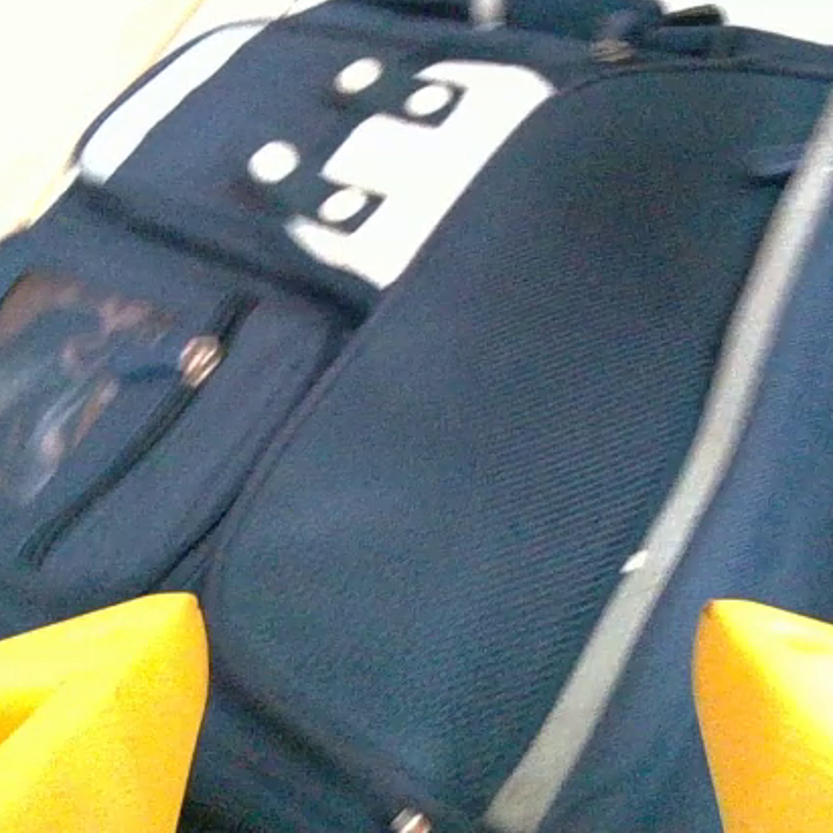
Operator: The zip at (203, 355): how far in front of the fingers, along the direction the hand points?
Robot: 17 cm.
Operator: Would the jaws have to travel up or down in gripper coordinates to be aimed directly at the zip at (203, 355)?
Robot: Down.
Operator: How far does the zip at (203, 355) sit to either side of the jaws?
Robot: 8 cm left.
